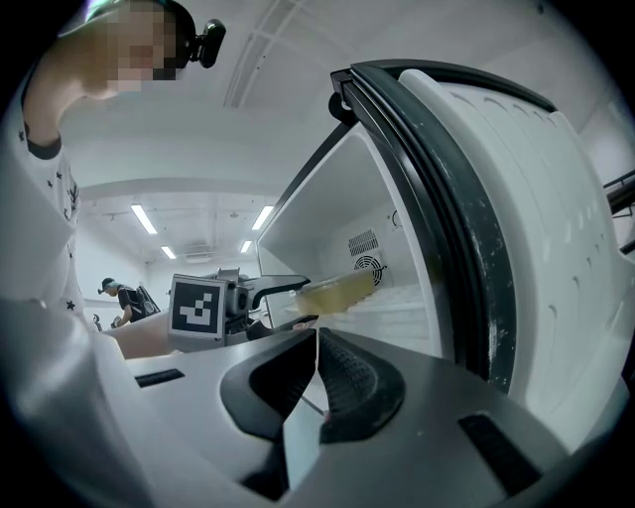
camera to the point at (224, 283) distance pls
(1) 7 centimeters
(2) 13 centimeters
(3) 3 centimeters
-> 2
camera to the container @ (339, 291) distance pls
(1) 219 centimeters
(2) 100 centimeters
(3) 46 centimeters
(4) 21 centimeters
-> 4
camera to the point at (402, 359) distance pls
(1) 6 centimeters
(2) 2 centimeters
(3) 3 centimeters
-> 1
camera to the point at (320, 175) distance pls
(1) 19 centimeters
(2) 5 centimeters
(3) 12 centimeters
(4) 8 centimeters
-> 1
camera to the point at (443, 254) distance pls
(1) 11 centimeters
(2) 5 centimeters
-> 2
camera to the point at (340, 311) distance pls
(1) 7 centimeters
(2) 12 centimeters
(3) 21 centimeters
-> 3
Who's closer to the camera, the point at (302, 272) or the point at (303, 309)?
(1) the point at (303, 309)
(2) the point at (302, 272)
-> 1
